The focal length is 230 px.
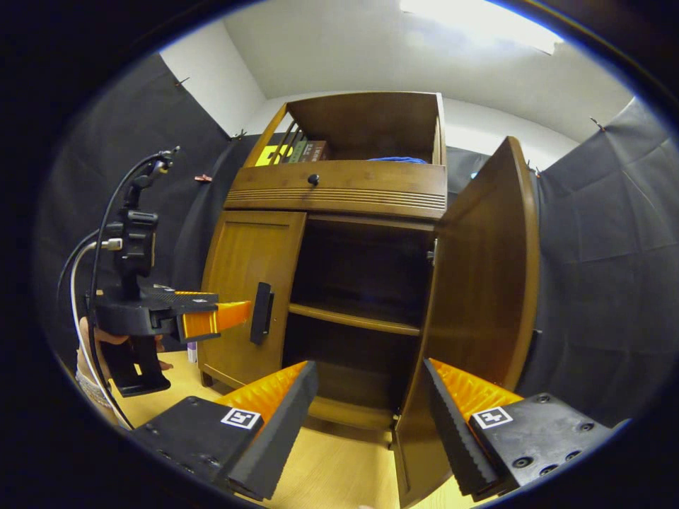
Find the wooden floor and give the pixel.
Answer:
(346, 466)

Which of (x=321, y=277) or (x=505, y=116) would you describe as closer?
(x=321, y=277)

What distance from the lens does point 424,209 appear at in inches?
15.88

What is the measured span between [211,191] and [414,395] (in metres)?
1.369

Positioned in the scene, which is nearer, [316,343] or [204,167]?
[316,343]

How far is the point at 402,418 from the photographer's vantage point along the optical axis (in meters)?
0.330

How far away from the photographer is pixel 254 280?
0.486 metres

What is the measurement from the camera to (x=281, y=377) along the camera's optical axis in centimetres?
11.6

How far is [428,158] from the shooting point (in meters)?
0.813

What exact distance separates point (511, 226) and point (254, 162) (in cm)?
71.8

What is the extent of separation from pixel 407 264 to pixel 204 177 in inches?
47.20

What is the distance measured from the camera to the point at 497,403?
2.44 inches

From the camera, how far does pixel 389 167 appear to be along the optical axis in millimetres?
453

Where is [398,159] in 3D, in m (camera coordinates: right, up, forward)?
(0.145, 0.279, 0.522)

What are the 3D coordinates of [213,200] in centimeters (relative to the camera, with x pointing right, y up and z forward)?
(-72.5, 34.6, 111.5)

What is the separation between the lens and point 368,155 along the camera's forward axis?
2.891 ft

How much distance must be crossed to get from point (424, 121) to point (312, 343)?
3.342ft

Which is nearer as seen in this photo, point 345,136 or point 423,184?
point 423,184
